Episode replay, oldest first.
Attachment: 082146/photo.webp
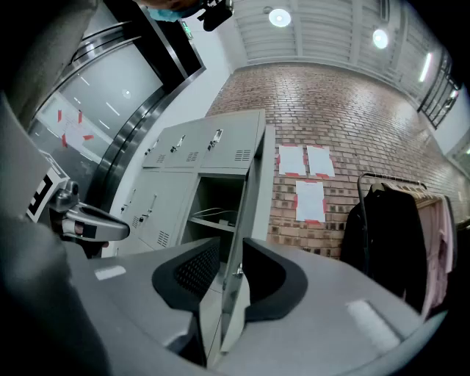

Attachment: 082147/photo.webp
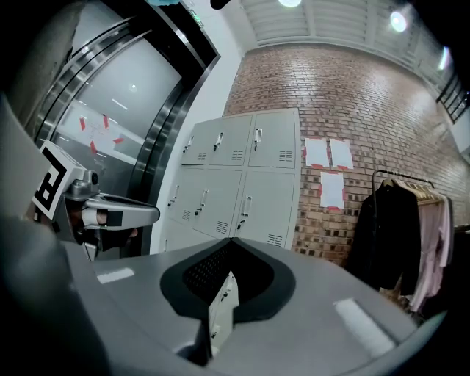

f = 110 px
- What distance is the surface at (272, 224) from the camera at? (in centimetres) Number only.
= 50.9
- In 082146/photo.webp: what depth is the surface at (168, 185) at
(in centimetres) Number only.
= 56.9
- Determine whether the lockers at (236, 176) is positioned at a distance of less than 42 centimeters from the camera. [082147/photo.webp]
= No.
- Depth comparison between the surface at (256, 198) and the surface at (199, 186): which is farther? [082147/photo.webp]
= surface at (199, 186)
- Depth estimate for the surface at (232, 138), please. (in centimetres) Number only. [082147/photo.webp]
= 77.5
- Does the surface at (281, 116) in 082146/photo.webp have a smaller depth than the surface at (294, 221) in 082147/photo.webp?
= No.
